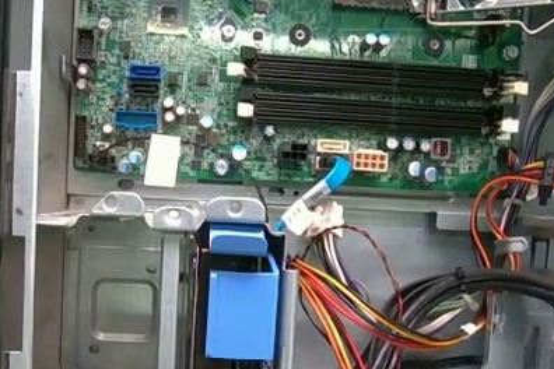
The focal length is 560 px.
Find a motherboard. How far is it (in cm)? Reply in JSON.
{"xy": [251, 27], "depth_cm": 29.9}
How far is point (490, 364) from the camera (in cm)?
27.2
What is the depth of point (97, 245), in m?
0.317
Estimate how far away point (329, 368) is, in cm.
32.5
